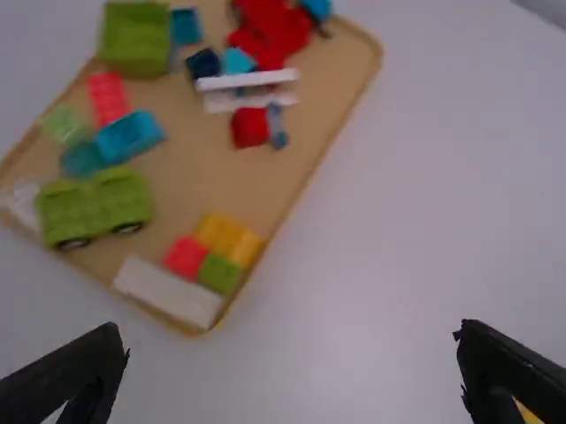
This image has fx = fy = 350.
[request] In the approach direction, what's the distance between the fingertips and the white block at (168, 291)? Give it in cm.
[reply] 18 cm.
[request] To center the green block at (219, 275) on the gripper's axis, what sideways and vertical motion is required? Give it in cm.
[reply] Left 6 cm and down 11 cm.
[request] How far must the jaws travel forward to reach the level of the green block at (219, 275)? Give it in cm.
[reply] 19 cm.
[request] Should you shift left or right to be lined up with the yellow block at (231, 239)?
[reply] Left.
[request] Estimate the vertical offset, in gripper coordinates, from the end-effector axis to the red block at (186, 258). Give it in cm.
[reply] Down 10 cm.
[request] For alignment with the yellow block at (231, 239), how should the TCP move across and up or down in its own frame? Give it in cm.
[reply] Left 6 cm and down 9 cm.
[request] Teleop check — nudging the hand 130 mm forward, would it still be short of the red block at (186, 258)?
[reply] Yes.
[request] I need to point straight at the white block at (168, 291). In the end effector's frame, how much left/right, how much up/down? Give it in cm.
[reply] Left 11 cm and down 13 cm.
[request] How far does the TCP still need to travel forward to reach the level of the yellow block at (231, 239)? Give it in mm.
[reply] 212 mm.
